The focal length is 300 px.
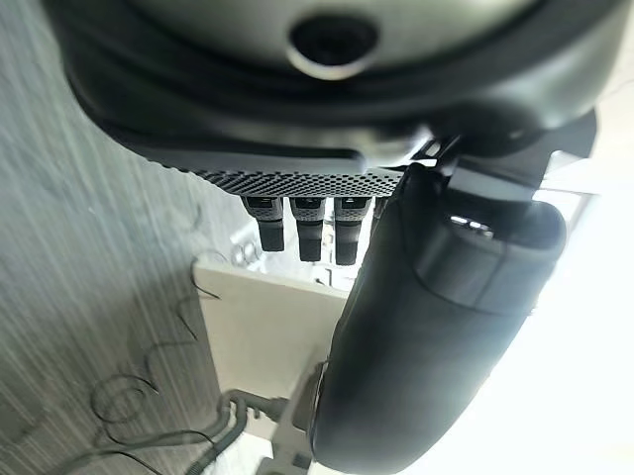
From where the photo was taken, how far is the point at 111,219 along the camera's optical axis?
0.753 metres

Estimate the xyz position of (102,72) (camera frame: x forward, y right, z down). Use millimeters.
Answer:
(46, -35, -27)

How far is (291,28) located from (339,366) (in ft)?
0.255

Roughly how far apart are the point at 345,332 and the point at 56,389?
3.234 feet

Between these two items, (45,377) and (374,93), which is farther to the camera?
(45,377)

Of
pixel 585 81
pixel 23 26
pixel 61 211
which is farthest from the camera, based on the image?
pixel 61 211

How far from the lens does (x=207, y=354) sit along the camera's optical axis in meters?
1.152

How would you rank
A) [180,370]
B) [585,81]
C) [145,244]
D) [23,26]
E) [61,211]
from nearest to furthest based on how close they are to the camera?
[585,81]
[23,26]
[61,211]
[145,244]
[180,370]

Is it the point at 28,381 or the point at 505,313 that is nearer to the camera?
the point at 505,313

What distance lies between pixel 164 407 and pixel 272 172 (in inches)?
48.17

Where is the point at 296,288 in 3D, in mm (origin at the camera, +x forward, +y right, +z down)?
(924, -107, 122)

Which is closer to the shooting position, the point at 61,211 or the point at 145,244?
the point at 61,211

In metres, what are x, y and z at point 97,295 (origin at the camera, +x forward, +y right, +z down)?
(0.761, -0.592, 0.117)

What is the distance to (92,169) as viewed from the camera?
27.39 inches

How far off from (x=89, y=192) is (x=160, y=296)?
35.6 cm

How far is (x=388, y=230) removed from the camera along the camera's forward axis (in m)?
0.096

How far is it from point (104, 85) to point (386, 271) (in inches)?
2.40

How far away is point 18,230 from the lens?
601 millimetres

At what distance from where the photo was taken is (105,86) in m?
0.047

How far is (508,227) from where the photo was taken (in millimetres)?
54

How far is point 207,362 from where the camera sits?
1161mm

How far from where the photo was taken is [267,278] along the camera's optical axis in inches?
37.60

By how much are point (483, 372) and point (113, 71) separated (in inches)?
3.72
